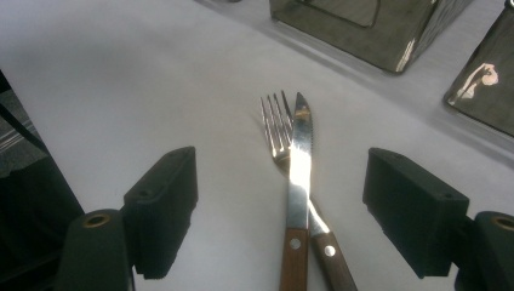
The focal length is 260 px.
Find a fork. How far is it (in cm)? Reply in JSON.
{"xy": [277, 119], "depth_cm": 20.9}
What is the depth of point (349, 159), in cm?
18.4
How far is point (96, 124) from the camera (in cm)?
22.5
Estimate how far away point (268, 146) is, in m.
0.196
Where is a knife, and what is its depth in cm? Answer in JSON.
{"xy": [293, 275], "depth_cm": 13.8}
